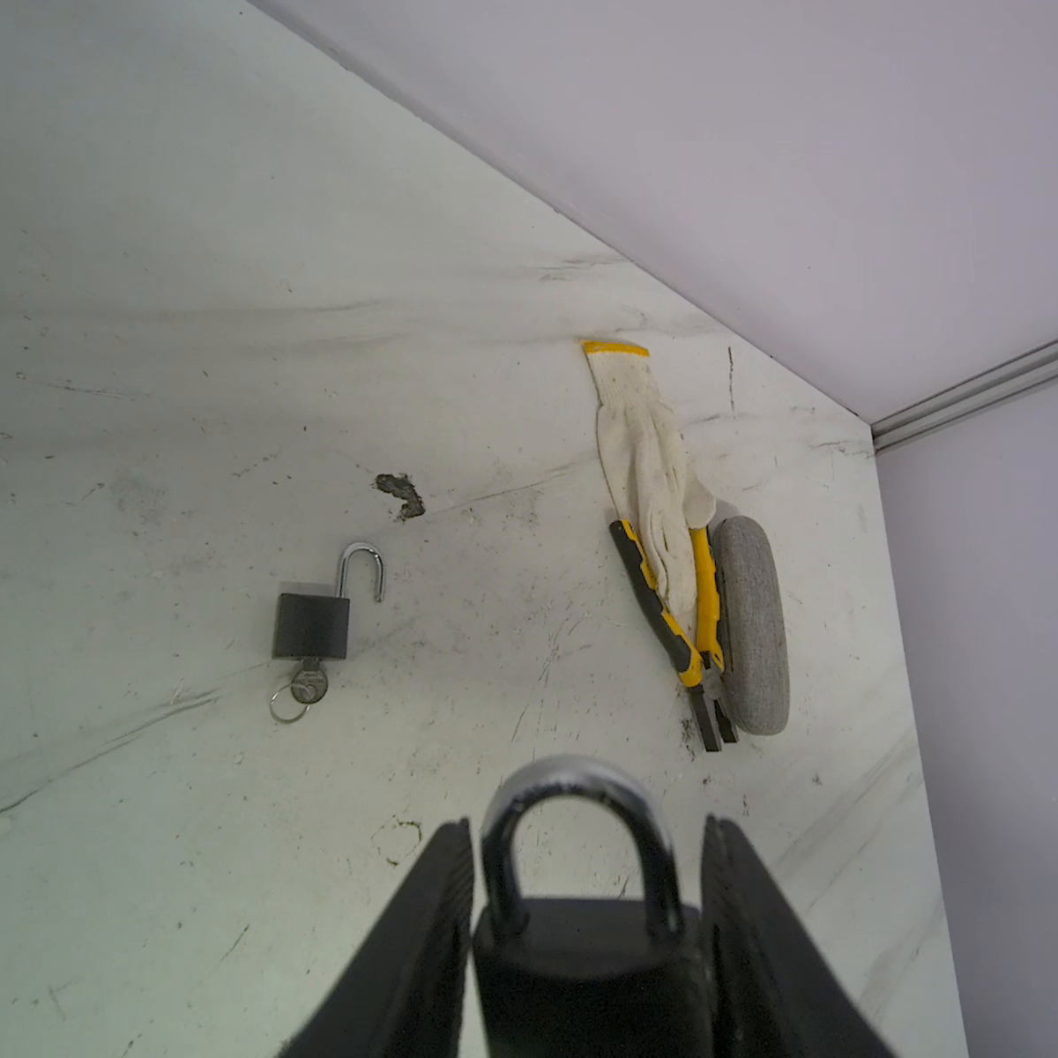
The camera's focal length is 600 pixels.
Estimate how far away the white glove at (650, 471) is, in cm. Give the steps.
True size ≈ 18.7 cm
Opposite edges: (591, 341), (695, 569)
Size in pixels = √((695 - 591)² + (569 - 341)²) = 251 px
Depth = focal length · true size / size in pixels = 600 · 18.7 / 251 = 44.7 cm
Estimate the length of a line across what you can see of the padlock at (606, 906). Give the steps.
True size ≈ 2.8 cm
Opposite edges: (486, 906), (687, 906)
Size in pixels = 687 - 486 = 201 px
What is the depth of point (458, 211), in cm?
42.9
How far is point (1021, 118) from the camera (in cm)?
44.2
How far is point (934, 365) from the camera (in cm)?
69.1
